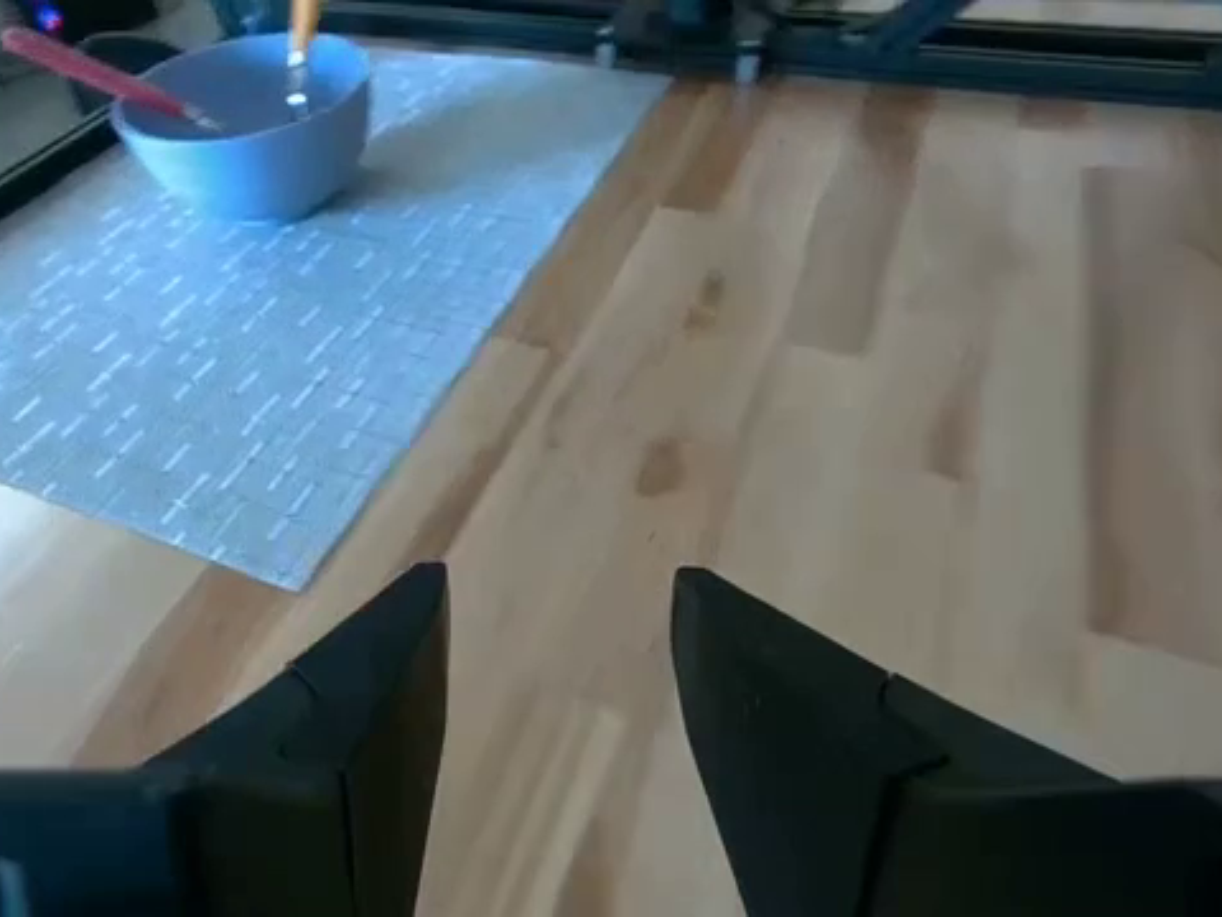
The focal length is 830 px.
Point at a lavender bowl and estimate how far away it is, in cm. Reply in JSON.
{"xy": [263, 169], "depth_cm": 45.5}
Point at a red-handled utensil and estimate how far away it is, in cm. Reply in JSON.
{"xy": [24, 42], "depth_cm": 44.8}
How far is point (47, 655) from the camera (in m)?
0.31
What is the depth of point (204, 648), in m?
0.31
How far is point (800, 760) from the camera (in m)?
0.07
